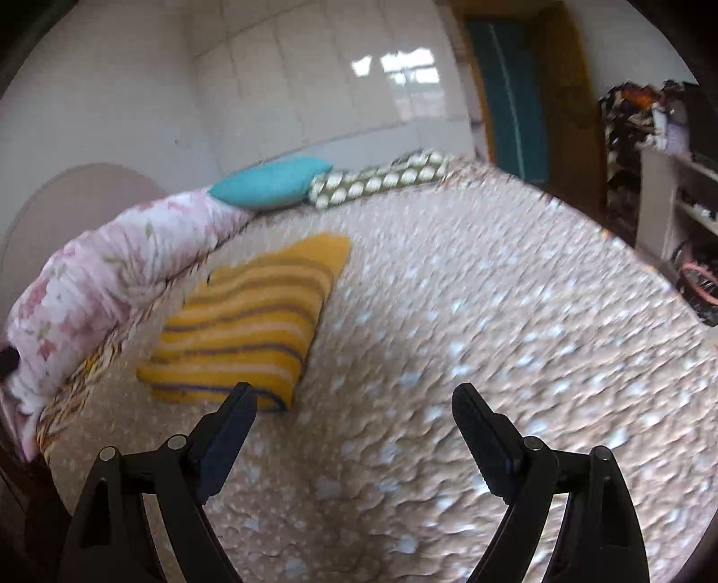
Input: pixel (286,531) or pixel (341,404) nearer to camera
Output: Pixel (286,531).
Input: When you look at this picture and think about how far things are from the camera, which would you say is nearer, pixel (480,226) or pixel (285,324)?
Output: Pixel (285,324).
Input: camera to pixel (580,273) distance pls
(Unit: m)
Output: 0.24m.
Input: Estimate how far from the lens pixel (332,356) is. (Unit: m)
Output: 0.25m.
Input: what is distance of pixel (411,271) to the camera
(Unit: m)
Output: 0.34m.
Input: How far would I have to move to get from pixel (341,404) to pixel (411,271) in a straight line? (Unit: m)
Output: 0.20m.
